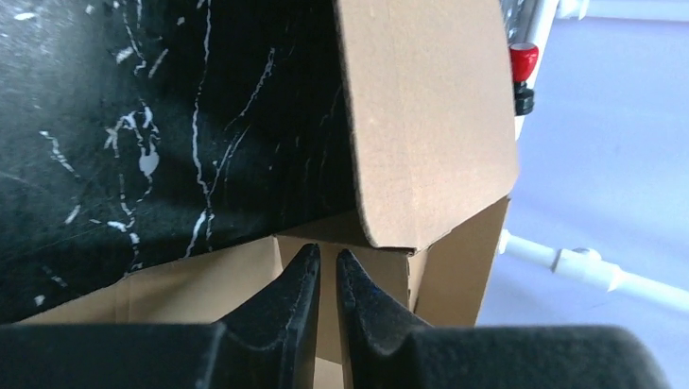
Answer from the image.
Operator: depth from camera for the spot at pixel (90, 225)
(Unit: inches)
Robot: Roughly 4.0in.
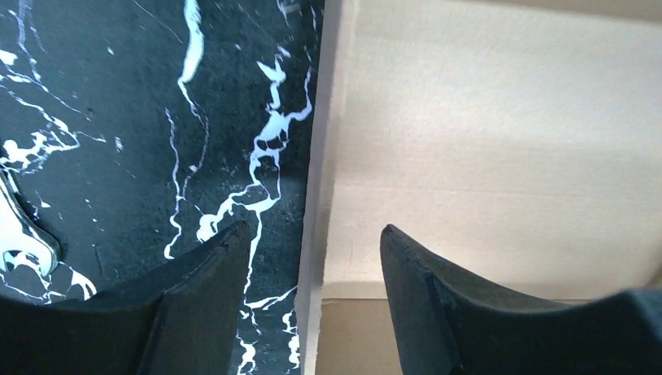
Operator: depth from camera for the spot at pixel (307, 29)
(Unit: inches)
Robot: Roughly 6.2in.
